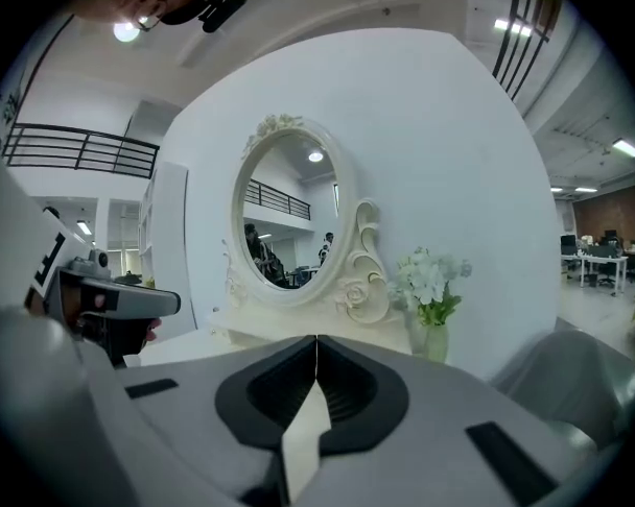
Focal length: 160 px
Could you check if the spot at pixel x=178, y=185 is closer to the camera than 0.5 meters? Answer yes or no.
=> No.
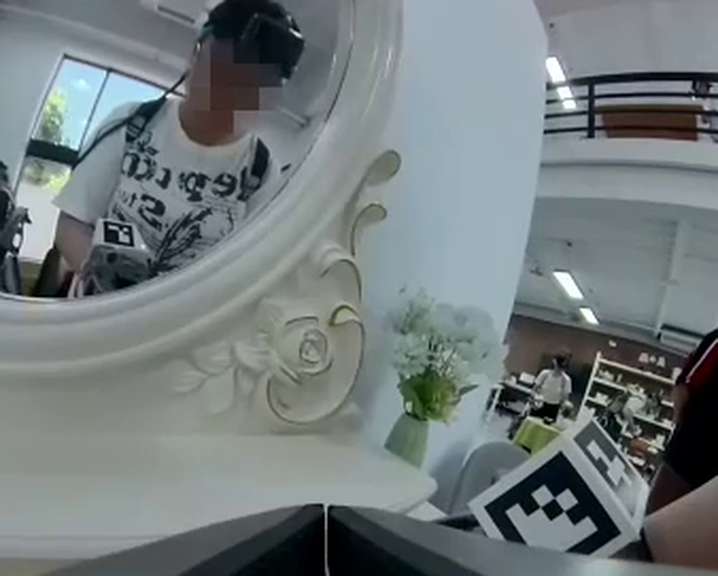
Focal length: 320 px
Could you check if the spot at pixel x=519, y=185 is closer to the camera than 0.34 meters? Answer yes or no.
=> No.
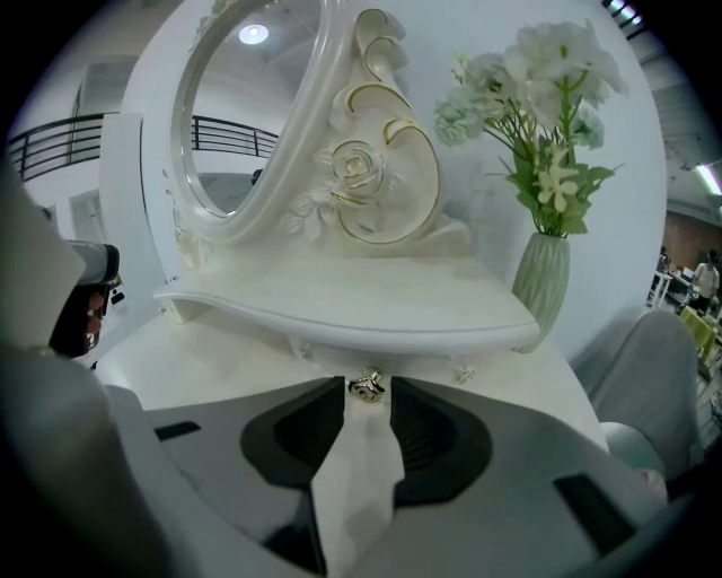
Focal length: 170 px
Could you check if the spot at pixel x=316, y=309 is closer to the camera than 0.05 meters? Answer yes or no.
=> No.
